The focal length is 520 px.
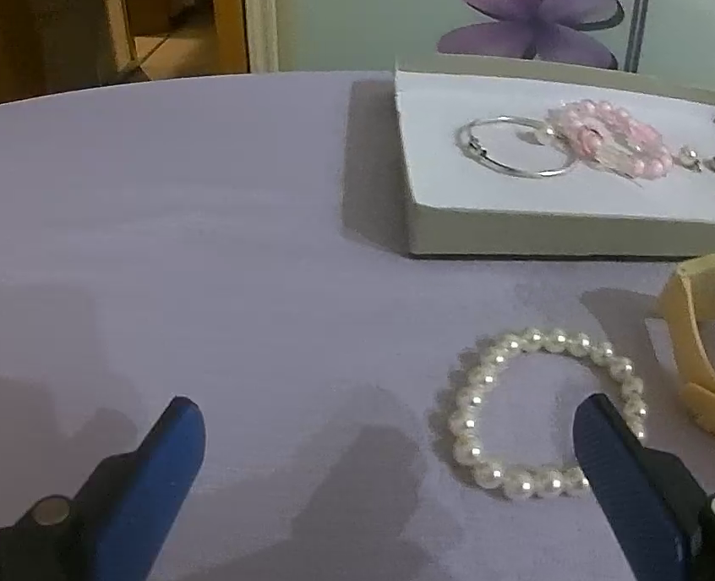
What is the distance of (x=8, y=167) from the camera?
0.29 meters

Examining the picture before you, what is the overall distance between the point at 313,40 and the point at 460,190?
20.62 inches

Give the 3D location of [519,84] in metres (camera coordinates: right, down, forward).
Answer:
(0.115, -0.147, 0.339)

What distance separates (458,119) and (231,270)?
180 millimetres

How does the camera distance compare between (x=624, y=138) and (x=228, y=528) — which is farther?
(x=624, y=138)

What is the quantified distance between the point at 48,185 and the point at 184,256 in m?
0.13

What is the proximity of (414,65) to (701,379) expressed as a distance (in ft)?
0.91

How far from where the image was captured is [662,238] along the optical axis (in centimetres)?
20.6

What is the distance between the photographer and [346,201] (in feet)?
0.82

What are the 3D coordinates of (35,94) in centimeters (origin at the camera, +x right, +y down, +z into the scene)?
(-113.9, -66.3, 146.4)

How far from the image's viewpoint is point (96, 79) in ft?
6.61

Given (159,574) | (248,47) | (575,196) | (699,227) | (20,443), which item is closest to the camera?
(159,574)

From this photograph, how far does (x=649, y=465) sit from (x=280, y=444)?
0.11m

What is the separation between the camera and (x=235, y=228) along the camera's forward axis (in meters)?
0.24

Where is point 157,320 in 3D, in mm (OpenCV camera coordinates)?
(-80, 13, 196)

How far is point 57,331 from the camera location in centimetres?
19.0

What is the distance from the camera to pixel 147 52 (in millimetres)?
2631

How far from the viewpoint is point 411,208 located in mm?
208

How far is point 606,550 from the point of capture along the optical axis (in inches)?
5.03

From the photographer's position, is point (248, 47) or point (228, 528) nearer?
point (228, 528)

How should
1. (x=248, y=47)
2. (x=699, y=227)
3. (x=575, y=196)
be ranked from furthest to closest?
(x=248, y=47) > (x=575, y=196) > (x=699, y=227)

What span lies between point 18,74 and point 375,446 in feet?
5.86

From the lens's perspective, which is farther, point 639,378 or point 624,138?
point 624,138
